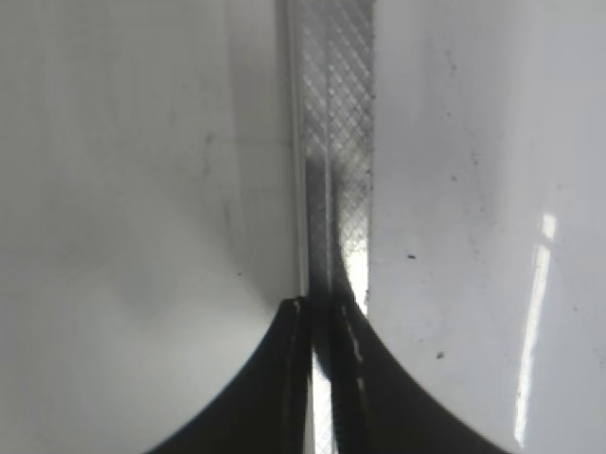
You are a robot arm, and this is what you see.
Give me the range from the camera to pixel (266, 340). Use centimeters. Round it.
Approx. 10cm.

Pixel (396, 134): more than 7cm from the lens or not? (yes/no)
Yes.

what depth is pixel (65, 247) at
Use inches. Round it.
Approx. 4in.

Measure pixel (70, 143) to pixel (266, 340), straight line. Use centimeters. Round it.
Approx. 6cm.

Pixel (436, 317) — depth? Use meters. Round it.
Approx. 0.13m.

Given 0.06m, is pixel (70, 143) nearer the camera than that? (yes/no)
No.

